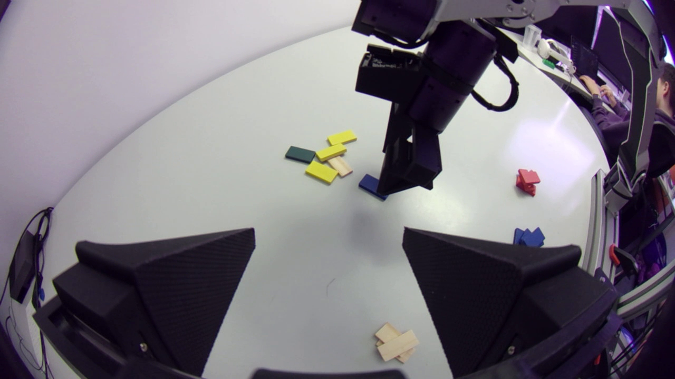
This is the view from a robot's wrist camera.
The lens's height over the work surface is 266 millimetres.
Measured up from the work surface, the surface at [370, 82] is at 158 millimetres.
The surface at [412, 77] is 167 millimetres above the work surface.
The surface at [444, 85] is 171 millimetres above the work surface.
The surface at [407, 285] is 0 millimetres above the work surface.
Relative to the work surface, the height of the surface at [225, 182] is 0 millimetres.
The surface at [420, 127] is 126 millimetres above the work surface.
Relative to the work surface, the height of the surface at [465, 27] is 222 millimetres.
